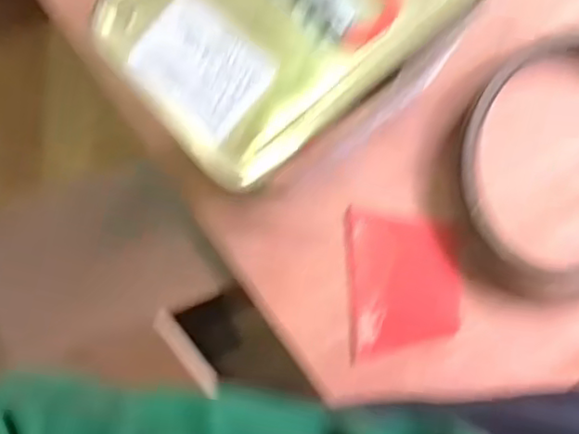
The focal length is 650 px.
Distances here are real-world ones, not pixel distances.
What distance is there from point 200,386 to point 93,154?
276 millimetres

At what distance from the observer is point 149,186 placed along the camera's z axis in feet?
1.601

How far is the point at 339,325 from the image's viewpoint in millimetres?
496

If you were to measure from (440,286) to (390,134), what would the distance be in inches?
4.79

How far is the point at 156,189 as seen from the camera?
1.604ft

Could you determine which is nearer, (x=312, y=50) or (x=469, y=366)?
(x=312, y=50)

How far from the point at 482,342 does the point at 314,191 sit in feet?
0.585

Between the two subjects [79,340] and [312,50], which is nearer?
[312,50]

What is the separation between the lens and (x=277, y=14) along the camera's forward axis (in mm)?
260

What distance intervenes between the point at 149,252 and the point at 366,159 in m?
0.177

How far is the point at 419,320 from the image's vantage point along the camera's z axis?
1.607 ft

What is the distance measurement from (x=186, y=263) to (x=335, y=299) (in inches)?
4.60

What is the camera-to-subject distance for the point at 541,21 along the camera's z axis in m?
0.478

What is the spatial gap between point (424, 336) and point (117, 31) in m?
0.327

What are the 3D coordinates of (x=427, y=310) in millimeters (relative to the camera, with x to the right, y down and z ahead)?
(107, 72, 489)

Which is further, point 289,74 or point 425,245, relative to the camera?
point 425,245

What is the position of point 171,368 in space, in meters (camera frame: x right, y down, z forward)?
(-0.090, 0.118, 0.509)

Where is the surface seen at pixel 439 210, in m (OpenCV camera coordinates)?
(0.114, -0.005, 0.483)

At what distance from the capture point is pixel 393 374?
490mm

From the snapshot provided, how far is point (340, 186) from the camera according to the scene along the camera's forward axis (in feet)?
1.613

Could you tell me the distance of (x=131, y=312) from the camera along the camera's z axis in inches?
20.03
